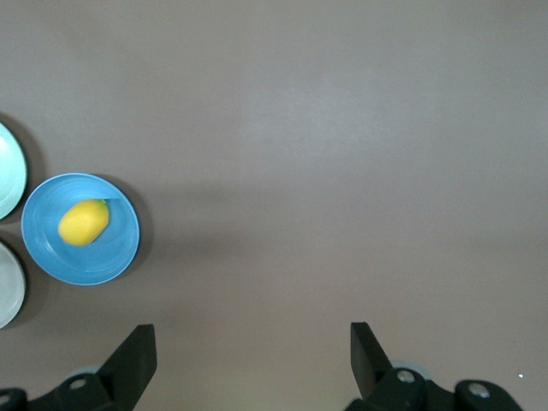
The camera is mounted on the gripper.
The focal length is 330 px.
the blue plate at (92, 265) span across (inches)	7.9
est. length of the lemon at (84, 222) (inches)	3.4
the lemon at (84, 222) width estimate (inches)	2.3
